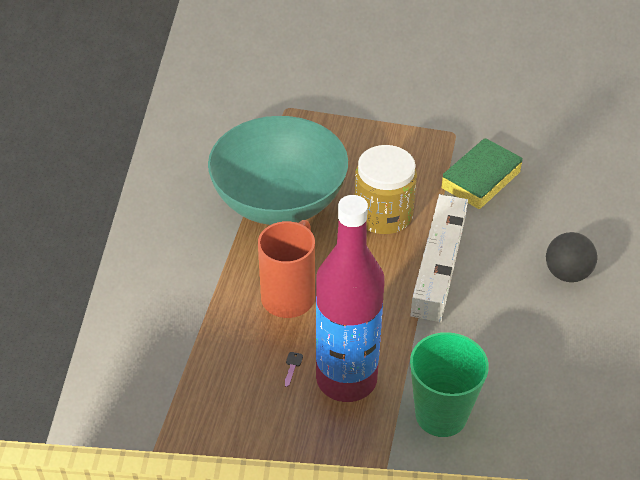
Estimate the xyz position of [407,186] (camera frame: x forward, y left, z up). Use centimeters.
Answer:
(141.3, -11.7, 7.2)

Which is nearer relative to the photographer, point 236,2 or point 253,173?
point 253,173

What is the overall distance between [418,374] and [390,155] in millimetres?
335

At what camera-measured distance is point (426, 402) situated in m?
1.192

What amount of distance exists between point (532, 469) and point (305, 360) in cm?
30.6

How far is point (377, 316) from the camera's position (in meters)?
1.181

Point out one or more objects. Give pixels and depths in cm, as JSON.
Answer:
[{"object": "sponge", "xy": [481, 173], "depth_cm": 151.1}, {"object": "mug", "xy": [288, 278], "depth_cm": 130.9}]

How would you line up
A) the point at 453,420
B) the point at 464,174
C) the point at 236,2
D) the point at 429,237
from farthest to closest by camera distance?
the point at 236,2, the point at 464,174, the point at 429,237, the point at 453,420

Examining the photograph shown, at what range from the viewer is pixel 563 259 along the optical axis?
136.7 cm

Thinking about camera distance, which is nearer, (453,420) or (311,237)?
(453,420)

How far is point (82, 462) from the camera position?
2.692 ft

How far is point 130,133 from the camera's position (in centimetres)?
252.9

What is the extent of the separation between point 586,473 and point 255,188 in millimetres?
613

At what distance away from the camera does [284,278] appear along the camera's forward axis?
130.9cm

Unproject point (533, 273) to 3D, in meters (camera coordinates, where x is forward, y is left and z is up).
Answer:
(1.421, -0.288, -0.045)

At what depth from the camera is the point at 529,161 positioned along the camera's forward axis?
1572mm

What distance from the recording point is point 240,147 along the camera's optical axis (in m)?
1.526

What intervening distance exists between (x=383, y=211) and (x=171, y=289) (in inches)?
11.95
